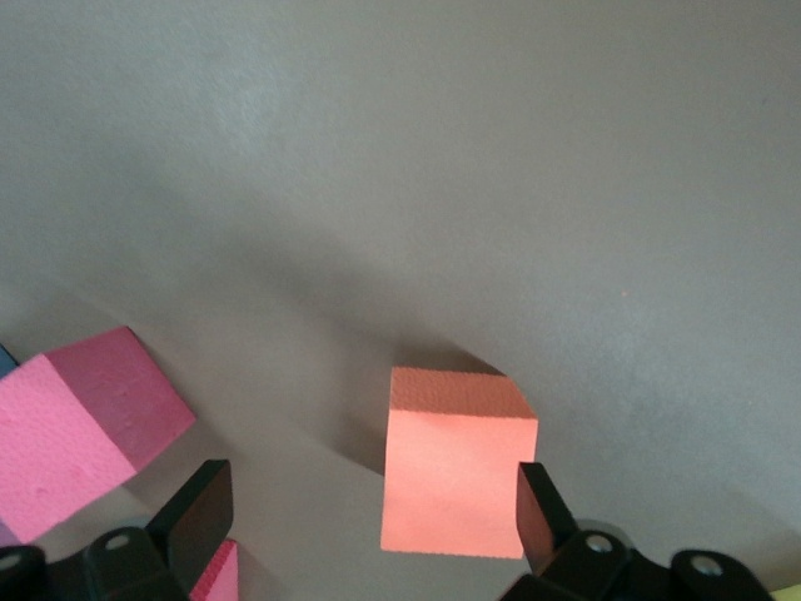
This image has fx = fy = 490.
Q: From the camera's view, can you rule out the pale pink block @ <223, 576> being to the right of the orange block @ <463, 428>?
A: Yes.
Q: Would pushing the pale pink block @ <223, 576> toward the gripper mean moving it rightward in the camera's view?
A: Yes.
Q: After turning the image 90 degrees clockwise, is the orange block @ <463, 428> below or above the deep pink block @ <90, 410>?
A: Below.
